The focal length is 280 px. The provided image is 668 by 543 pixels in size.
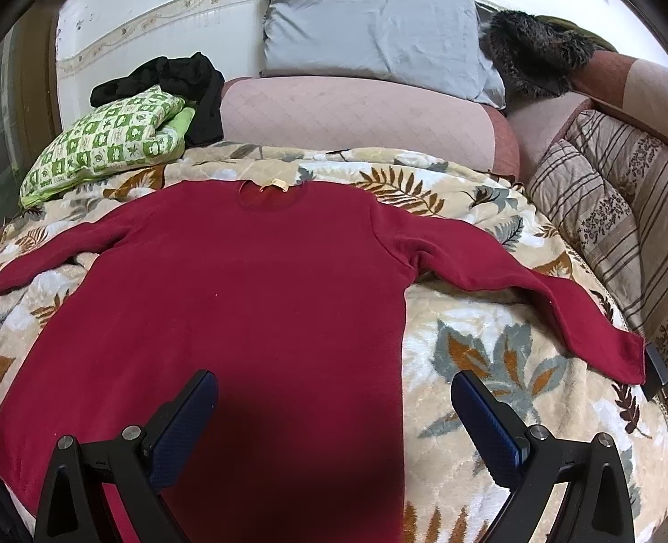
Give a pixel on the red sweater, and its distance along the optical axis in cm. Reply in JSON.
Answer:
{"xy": [239, 298], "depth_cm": 23.3}

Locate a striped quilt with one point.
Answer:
(612,208)

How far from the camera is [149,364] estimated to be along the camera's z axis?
17.2 cm

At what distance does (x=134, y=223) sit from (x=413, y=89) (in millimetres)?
639

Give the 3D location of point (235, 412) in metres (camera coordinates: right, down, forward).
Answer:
(-0.065, 0.092, 0.158)

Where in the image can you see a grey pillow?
[374, 33]

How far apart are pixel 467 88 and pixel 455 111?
119 mm

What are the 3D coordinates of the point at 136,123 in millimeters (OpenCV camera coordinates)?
(-396, -312, 402)

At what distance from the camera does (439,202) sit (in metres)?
0.425

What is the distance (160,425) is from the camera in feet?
0.209

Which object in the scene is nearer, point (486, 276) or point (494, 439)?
point (494, 439)

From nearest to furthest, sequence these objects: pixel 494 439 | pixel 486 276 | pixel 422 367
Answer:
1. pixel 494 439
2. pixel 422 367
3. pixel 486 276

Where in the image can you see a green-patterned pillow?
(108, 150)

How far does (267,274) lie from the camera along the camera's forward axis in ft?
0.852

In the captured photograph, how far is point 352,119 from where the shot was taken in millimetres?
525

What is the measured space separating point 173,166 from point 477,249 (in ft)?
1.729

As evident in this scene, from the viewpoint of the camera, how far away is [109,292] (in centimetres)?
21.6

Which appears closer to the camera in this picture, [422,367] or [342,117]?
[422,367]

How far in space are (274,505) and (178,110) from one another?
0.758 m

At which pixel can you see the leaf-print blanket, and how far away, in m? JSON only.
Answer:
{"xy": [486, 357], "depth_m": 0.210}

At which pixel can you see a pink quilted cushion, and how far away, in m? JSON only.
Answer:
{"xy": [356, 114], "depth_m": 0.525}

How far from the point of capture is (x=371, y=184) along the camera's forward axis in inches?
17.65

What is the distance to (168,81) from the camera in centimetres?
48.4
